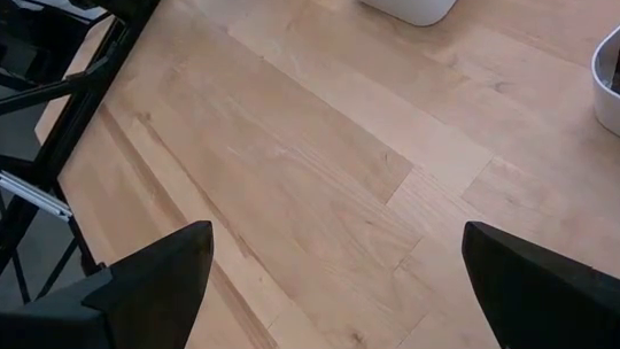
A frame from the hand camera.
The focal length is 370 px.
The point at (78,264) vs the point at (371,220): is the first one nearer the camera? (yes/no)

No

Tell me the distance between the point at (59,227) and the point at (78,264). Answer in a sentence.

Measured point to point, the point at (59,227) and the point at (78,264) are 35.7 cm apart.

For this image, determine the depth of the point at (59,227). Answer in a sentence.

The point at (59,227) appears at a camera distance of 231.0 cm.

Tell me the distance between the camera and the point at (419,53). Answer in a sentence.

In this image, the depth of the point at (419,53) is roughly 37.5 cm.

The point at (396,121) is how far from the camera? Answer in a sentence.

The depth of the point at (396,121) is 37.4 cm.

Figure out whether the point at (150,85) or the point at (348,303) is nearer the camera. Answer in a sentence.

Between the point at (150,85) and the point at (348,303), the nearer to the camera turns out to be the point at (348,303).

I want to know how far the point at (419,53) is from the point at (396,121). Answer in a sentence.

The segment joining the point at (419,53) and the point at (396,121) has a length of 7.3 cm.

